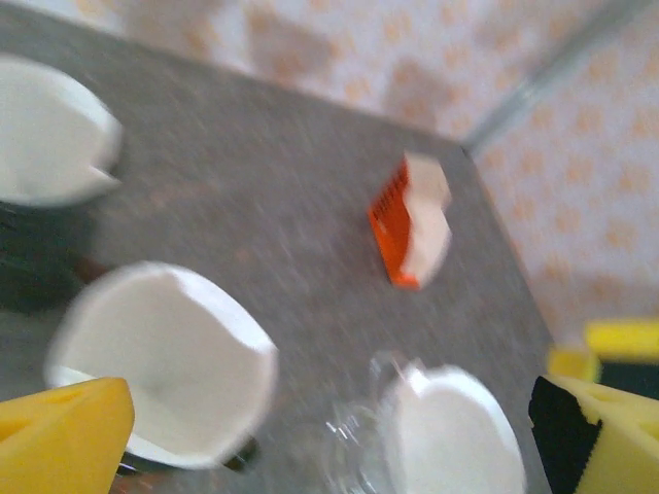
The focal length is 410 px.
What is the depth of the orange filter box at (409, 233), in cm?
58.0
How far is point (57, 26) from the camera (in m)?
0.52
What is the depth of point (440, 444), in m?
0.24
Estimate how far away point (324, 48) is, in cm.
66.0
